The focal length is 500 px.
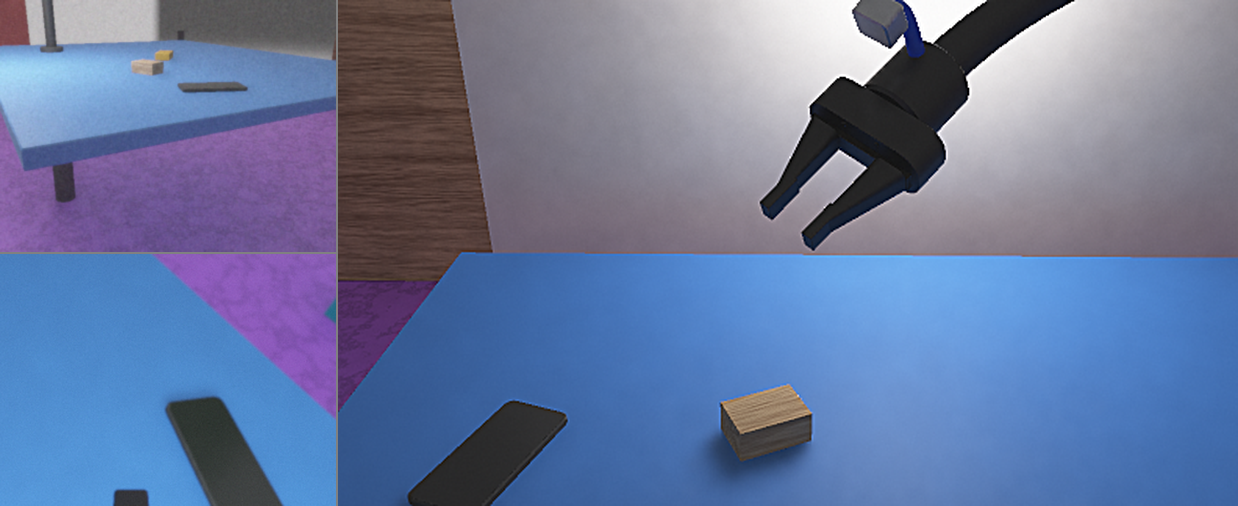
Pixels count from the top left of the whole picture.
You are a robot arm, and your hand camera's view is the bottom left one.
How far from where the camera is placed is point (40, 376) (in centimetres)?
46.5

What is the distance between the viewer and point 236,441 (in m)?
0.487

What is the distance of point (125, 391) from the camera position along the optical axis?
0.491m

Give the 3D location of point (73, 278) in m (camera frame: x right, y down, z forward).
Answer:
(-0.113, -0.122, 0.578)

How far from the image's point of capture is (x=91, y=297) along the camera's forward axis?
22.30 inches

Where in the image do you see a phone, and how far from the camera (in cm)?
[226,467], 46.2 cm

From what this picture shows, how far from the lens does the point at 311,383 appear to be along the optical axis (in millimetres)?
1714

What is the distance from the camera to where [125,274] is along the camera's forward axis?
61.8 centimetres

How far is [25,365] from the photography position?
46.7cm

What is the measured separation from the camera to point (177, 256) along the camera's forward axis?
77.37 inches
